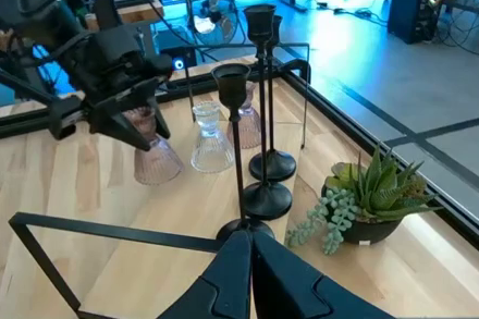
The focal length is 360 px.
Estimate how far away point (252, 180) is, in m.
0.511
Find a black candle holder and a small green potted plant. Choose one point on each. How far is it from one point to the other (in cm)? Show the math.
Black candle holder: pixel (230, 74), depth: about 36.3 cm
Small green potted plant: pixel (372, 194), depth: about 39.3 cm
Offset across the image: about 20.1 cm
Depth offset = 39.3 - 36.3 = 3.0 cm
Total distance = sqrt(offset across the image^2 + depth offset^2) = sqrt(20.1^2 + 3.0^2) = 20.3 cm
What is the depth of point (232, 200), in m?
0.475
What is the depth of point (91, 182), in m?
0.616
